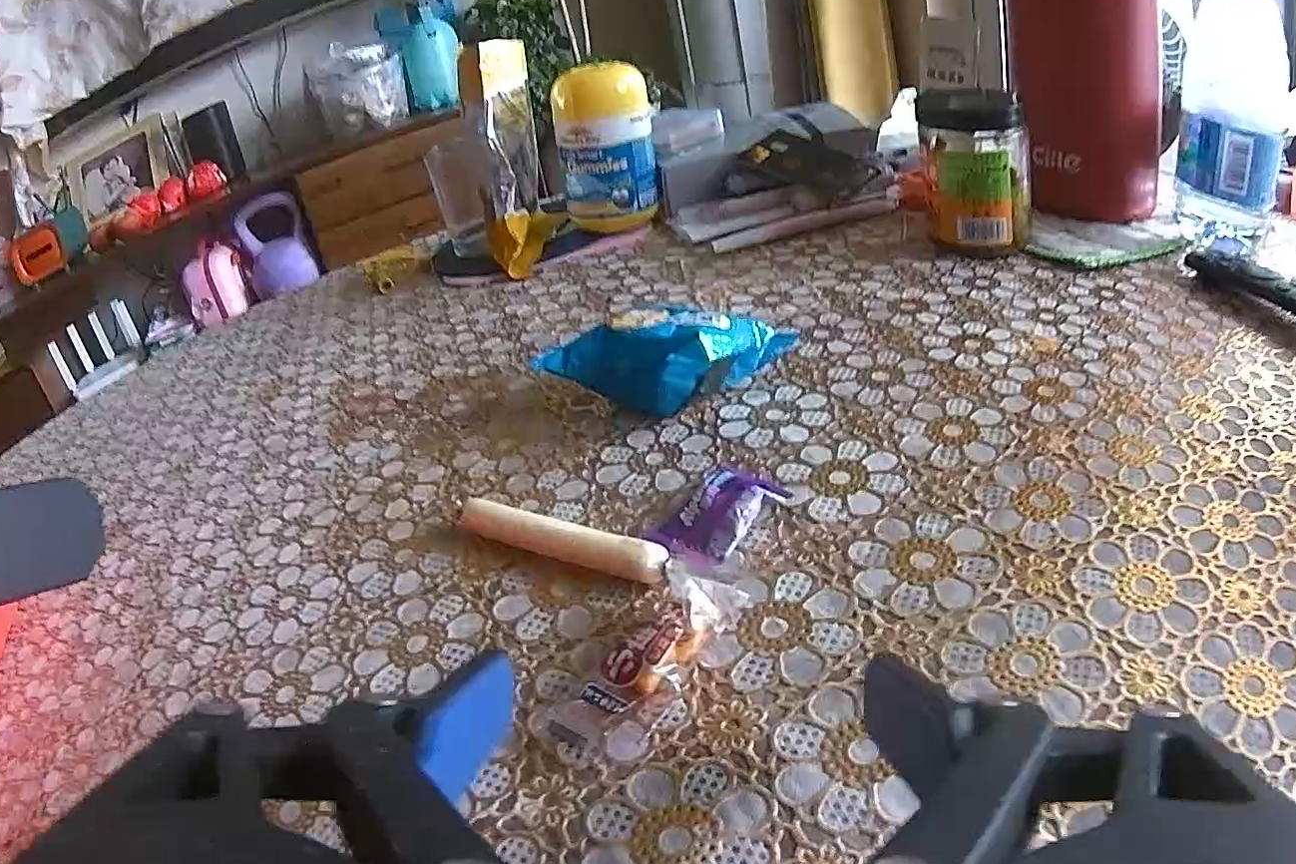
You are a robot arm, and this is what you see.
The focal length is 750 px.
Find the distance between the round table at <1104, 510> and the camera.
Around 8.3 inches
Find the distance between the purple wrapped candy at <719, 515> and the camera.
Around 8.7 inches
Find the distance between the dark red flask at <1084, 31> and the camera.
Around 12.7 inches
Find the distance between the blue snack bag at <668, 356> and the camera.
Around 10.3 inches
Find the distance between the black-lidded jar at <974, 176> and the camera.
Around 13.2 inches
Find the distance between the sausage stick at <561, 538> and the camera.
Around 8.8 inches
